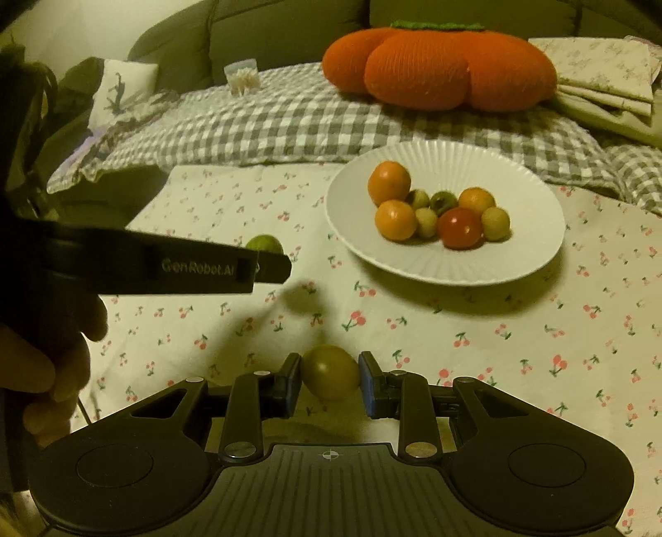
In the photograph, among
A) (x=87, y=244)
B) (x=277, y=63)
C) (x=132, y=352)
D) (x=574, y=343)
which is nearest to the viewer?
(x=87, y=244)

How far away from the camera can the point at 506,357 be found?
177 millimetres

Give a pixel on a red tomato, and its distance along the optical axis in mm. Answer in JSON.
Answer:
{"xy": [459, 228], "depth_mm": 223}

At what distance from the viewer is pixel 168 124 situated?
553mm

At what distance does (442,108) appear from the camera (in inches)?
11.99

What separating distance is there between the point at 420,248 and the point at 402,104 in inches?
7.84

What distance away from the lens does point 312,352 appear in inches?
5.32

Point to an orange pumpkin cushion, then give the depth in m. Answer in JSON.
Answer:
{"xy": [439, 70], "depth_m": 0.266}

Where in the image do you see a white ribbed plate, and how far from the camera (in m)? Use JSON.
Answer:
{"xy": [517, 194], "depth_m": 0.247}

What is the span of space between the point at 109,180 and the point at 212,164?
0.406 metres

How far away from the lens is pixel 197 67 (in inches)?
32.57

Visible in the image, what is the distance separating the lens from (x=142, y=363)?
22.5cm

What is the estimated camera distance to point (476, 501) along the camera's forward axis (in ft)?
0.130

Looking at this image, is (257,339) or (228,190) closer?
(257,339)

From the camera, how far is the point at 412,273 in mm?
189

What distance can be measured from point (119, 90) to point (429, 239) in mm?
1327

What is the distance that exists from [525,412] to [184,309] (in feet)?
0.879

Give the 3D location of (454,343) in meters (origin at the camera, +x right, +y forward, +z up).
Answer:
(0.081, 0.192, -0.039)

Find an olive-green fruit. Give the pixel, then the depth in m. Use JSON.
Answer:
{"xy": [329, 371], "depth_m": 0.128}

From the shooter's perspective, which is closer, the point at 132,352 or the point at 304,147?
the point at 132,352

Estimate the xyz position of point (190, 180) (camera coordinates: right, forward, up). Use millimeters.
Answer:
(-220, 431, 164)
